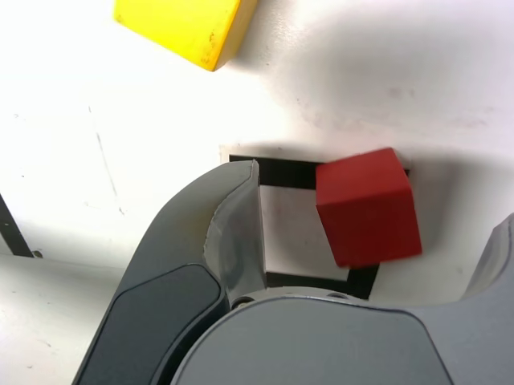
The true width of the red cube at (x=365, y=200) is 4 centimetres.
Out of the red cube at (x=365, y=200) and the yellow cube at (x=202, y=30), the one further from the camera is the red cube.
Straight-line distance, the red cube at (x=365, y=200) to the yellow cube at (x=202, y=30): 9 centimetres.
